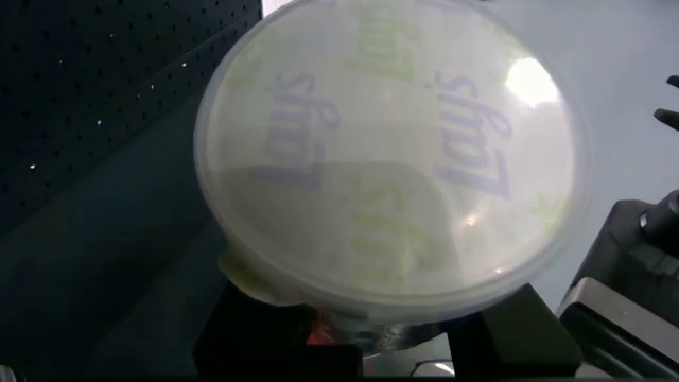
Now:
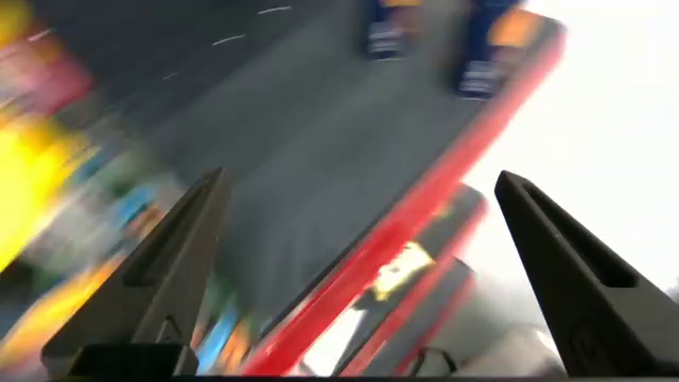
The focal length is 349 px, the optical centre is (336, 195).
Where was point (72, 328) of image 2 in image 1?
on the gripper
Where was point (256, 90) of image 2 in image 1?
[119, 200]
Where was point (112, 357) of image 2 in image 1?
on the gripper
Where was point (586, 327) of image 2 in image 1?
on the gripper
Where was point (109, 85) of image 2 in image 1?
out of view
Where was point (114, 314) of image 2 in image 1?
on the gripper
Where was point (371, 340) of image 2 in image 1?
out of view
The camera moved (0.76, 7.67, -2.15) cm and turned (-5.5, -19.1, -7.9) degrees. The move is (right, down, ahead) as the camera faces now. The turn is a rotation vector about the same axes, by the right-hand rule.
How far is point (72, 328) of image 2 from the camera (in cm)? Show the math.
In image 1: it moves with the camera, so can't triangulate
Depth ≈ 6.8 cm
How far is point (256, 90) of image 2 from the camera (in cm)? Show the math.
In image 1: (119, 200)
Lens distortion: small
With the camera's turn undone = (119, 200) rotated by (5.5, 19.1, 7.9) degrees = (259, 149)
Parallax in y = 149 - 90 = 59 px
Pixels from centre = 149 - 195 = -46 px
Depth = (focal length · move down - pixels from centre · move ahead) / parallax = (349 · 7.67 - (-46) · (-2.15)) / 59 = (2676.83 - 98.9) / 59 = 2577.93 / 59 = 43.7 cm
